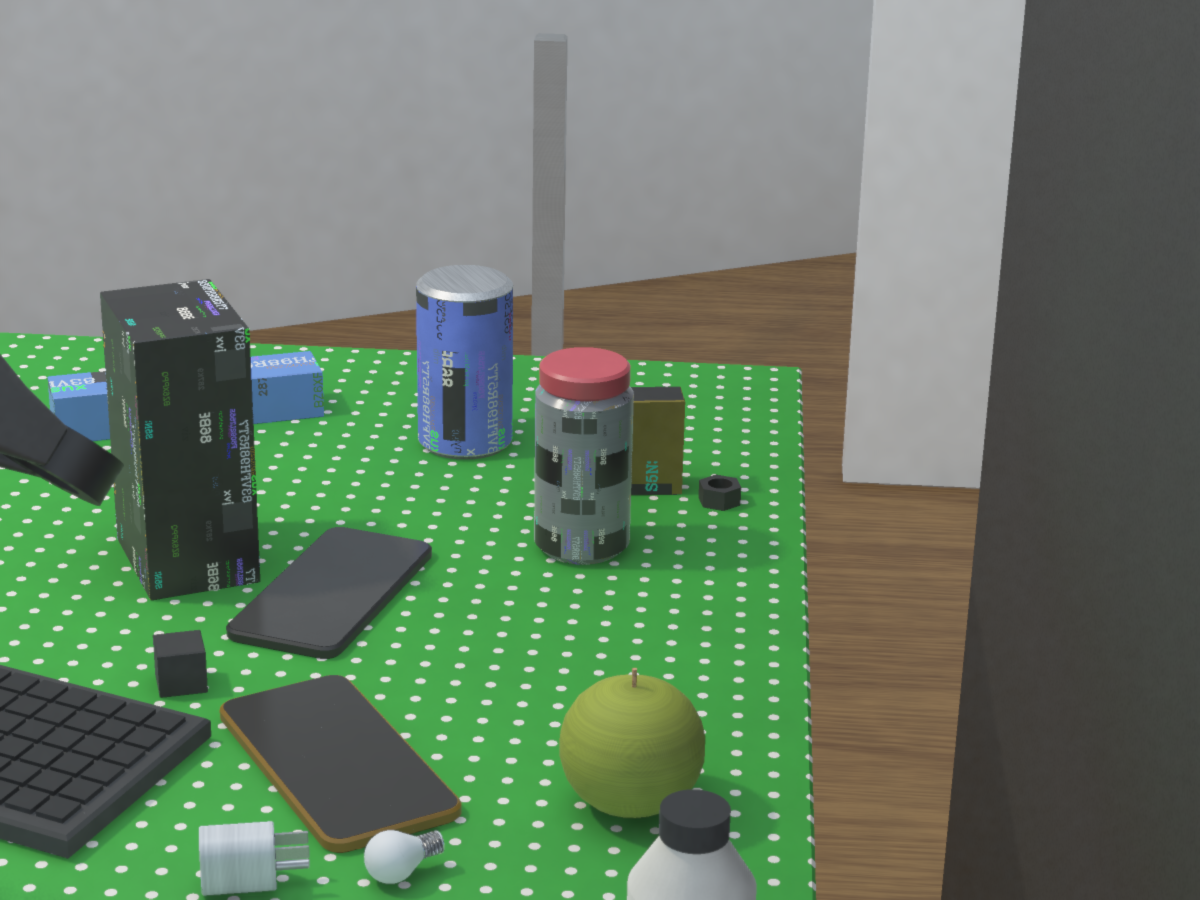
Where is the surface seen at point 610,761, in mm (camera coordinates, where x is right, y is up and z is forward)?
(5, -156, 1167)

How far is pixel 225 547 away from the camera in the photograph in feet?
4.651

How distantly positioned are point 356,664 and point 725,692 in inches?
8.39

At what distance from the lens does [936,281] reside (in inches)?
140.15

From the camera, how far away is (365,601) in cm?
139.9

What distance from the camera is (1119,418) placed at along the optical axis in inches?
46.72

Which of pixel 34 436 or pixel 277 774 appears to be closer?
pixel 34 436

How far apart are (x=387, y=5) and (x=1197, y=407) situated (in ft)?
10.839

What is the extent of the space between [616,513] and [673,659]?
133 millimetres

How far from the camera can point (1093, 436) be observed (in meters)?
1.268

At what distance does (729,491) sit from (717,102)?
9.926 ft

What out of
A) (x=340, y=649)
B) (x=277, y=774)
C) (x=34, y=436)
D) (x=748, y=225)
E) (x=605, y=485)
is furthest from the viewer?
(x=748, y=225)

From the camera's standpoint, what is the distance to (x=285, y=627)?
136.7 cm

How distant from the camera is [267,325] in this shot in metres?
4.282

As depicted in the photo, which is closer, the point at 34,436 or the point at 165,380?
the point at 34,436

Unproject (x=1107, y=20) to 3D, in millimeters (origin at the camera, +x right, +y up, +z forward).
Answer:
(280, 237, 1286)

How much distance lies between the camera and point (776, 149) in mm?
4575
